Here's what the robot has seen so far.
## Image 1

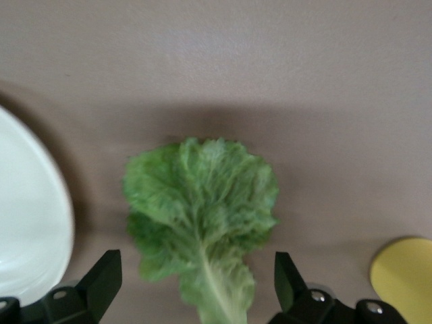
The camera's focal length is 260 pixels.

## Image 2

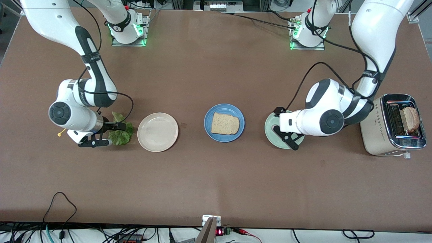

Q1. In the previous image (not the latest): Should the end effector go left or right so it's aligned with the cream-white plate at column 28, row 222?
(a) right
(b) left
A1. (b) left

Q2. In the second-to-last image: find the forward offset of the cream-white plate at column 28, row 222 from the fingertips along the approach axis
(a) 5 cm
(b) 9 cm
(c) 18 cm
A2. (a) 5 cm

